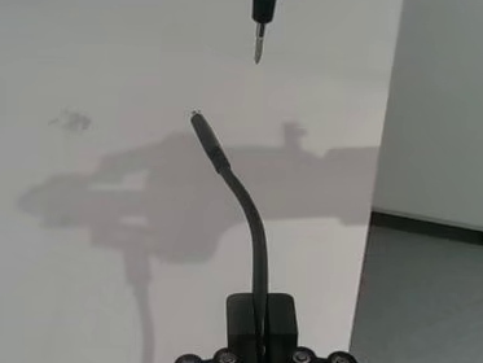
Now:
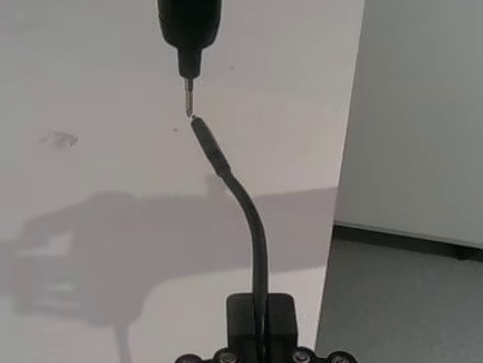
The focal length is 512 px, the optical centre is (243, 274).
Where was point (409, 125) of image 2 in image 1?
[444, 106]
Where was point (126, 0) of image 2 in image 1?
out of view
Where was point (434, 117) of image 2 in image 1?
[471, 98]
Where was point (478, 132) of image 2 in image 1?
out of view
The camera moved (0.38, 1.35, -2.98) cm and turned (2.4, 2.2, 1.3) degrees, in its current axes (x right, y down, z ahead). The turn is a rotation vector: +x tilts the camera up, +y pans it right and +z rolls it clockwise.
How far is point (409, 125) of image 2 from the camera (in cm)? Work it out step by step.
In image 1: (444, 106)
Lens distortion: small
With the camera's turn undone = (444, 106) rotated by (-2.4, -2.2, -1.3) degrees = (416, 127)
Shift in x = 416 - 409 = 7 px, too small to triangulate
Estimated depth: about 104.2 cm
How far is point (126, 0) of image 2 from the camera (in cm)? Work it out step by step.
In image 1: out of view, so can't triangulate
Estimated depth: about 55.8 cm
